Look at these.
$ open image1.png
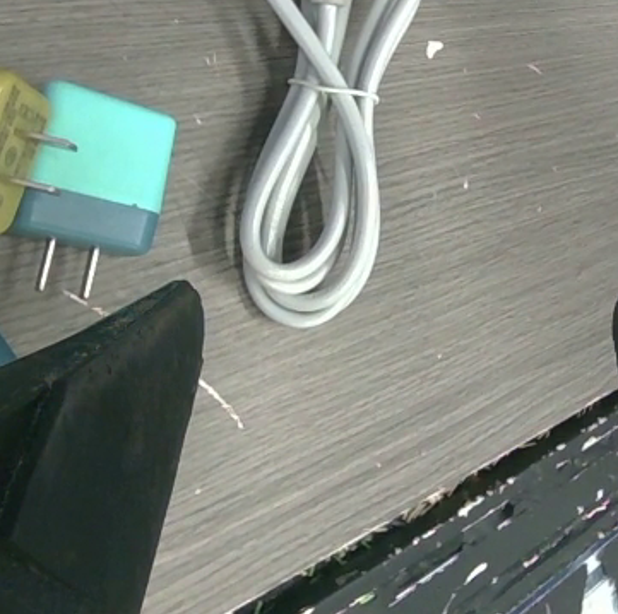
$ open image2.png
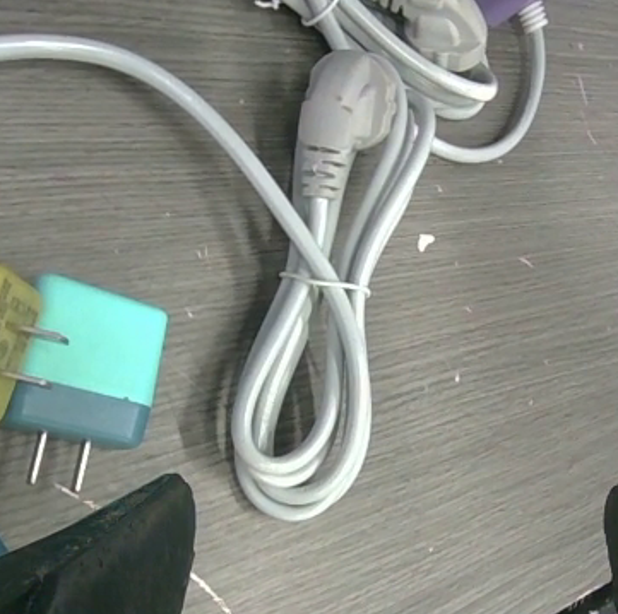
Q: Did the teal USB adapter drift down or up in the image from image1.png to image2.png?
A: down
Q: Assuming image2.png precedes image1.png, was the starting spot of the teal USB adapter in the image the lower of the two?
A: yes
